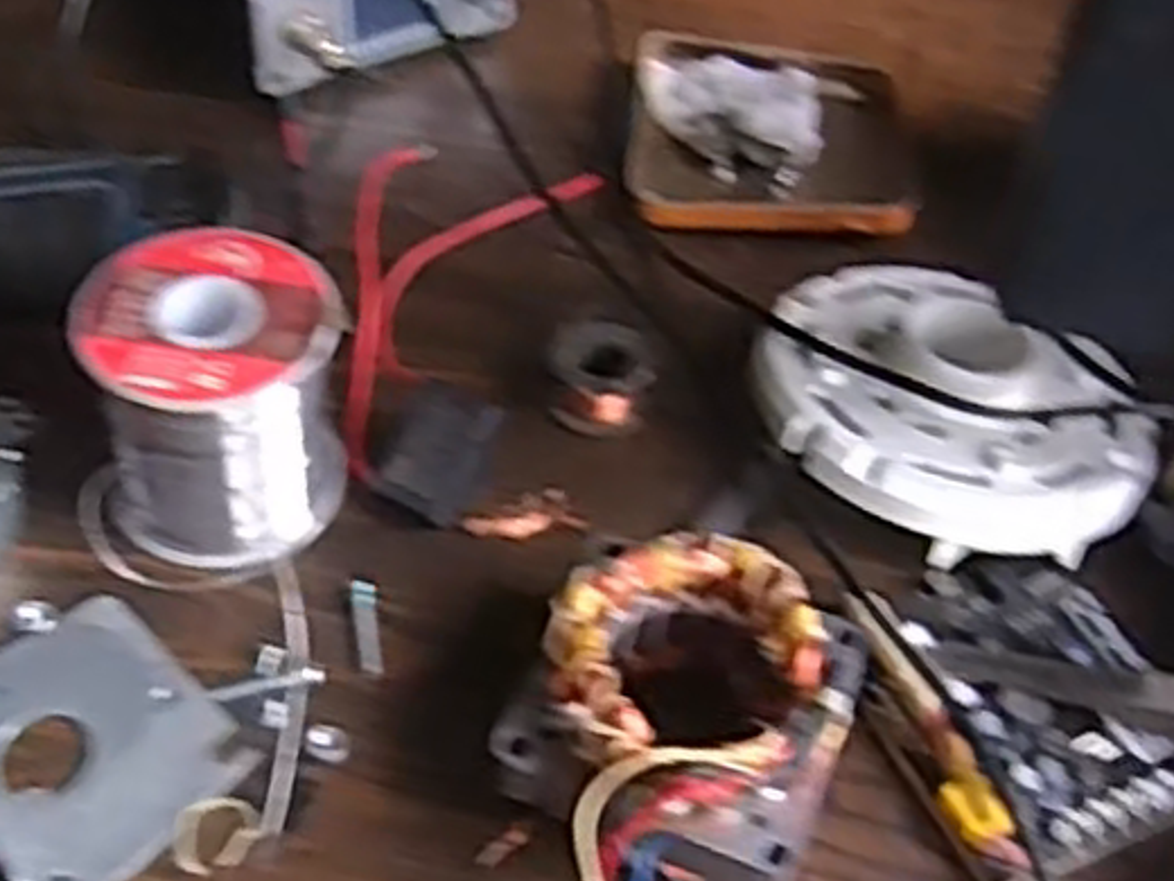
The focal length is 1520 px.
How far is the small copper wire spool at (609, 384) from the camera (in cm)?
46.0
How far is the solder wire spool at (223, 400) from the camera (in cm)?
41.0
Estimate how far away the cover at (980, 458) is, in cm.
44.7
